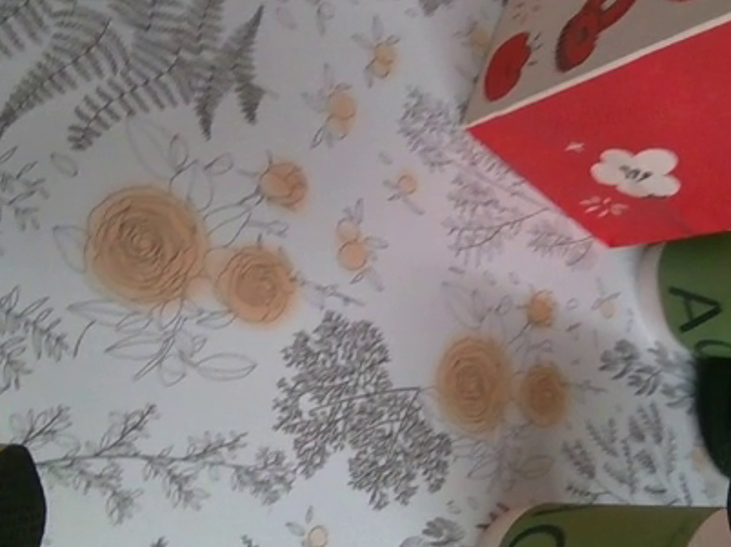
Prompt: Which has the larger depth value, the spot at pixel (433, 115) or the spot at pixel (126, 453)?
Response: The spot at pixel (433, 115).

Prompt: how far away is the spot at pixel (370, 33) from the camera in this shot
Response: 300 mm.

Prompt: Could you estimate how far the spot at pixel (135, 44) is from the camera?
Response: 241 mm.

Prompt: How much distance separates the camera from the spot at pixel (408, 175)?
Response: 300 mm.

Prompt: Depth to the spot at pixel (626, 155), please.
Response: 291 mm.

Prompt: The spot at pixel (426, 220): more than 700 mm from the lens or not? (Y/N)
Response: N.

